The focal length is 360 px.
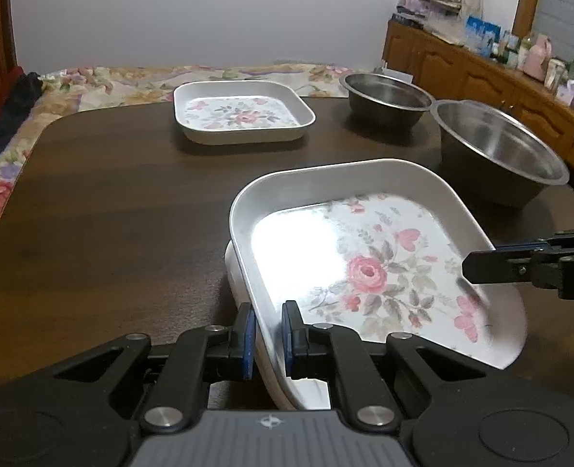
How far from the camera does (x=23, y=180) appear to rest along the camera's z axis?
25.8cm

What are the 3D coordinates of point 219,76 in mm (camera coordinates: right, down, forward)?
(-249, -591, 1243)

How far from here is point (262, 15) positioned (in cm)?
180.1

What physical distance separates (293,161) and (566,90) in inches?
57.39

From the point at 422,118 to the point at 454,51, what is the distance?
4.845 ft

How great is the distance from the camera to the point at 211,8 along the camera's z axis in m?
1.695

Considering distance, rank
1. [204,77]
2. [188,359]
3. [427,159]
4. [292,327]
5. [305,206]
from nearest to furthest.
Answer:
1. [188,359]
2. [292,327]
3. [305,206]
4. [427,159]
5. [204,77]

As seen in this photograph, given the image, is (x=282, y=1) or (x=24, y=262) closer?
(x=24, y=262)

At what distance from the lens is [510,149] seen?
0.361m

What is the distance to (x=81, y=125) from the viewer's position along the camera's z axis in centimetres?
34.1

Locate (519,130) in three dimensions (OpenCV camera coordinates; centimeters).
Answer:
(27.9, -12.1, 35.1)

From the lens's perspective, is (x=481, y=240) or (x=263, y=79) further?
(x=263, y=79)

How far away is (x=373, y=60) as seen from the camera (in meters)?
2.166

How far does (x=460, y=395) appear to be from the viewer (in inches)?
2.36

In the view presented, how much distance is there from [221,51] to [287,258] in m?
2.043

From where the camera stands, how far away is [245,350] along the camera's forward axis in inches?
4.03

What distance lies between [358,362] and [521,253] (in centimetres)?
15.0

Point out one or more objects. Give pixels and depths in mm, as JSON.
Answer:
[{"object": "tabletop", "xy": [115, 206], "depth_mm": 247}]
